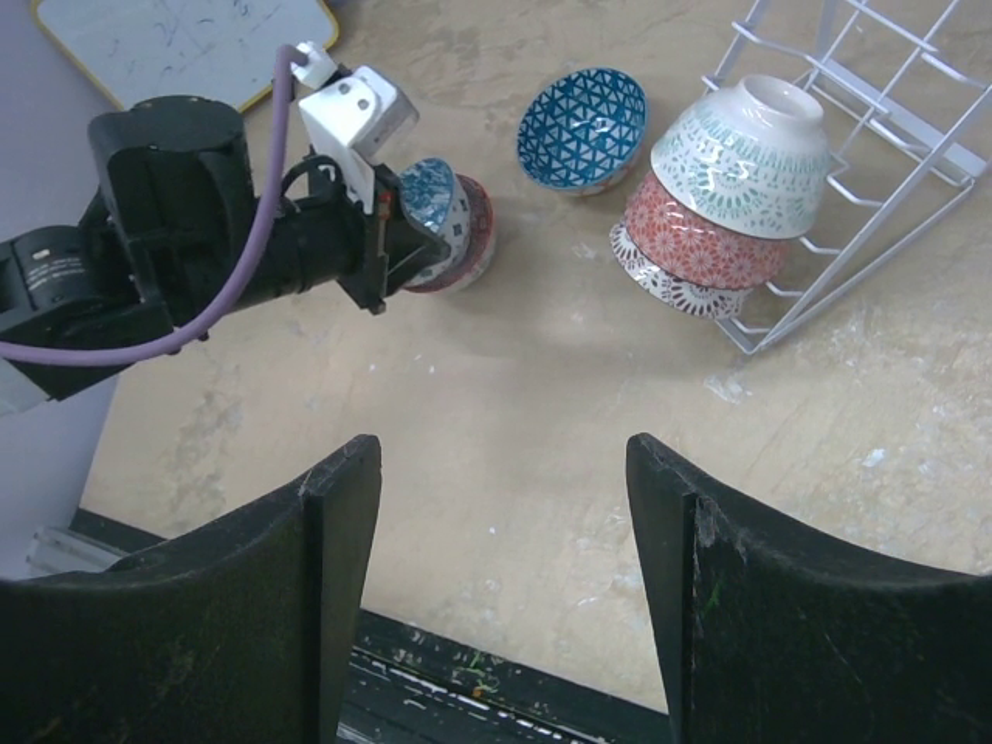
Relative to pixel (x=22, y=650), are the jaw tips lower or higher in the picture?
higher
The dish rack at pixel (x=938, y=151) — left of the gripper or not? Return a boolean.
false
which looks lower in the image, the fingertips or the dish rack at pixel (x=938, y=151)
the fingertips
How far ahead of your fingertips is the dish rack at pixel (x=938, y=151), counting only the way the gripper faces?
9.1 inches
